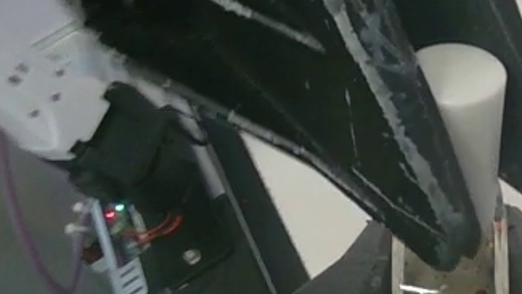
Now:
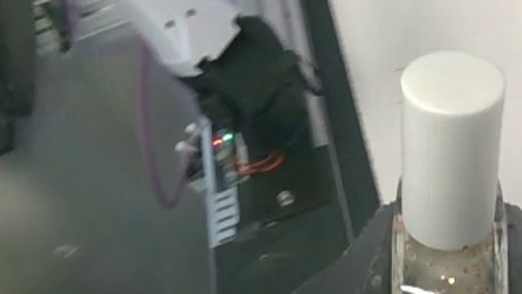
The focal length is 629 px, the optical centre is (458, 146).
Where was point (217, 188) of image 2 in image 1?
[119, 263]
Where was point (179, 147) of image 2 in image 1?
[69, 229]
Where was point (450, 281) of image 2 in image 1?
moved
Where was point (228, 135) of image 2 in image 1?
[120, 206]
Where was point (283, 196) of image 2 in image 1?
[189, 255]
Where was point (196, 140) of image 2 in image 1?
[86, 219]
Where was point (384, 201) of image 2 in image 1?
[294, 237]
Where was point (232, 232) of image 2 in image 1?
out of view
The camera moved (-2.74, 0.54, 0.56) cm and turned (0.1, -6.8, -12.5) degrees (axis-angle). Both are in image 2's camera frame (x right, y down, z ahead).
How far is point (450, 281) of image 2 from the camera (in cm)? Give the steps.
Same point in image 1: it moved, so can't triangulate
Depth ≈ 10.7 cm
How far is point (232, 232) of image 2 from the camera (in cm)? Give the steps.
Same point in image 1: out of view, so can't triangulate
Depth ≈ 57.8 cm
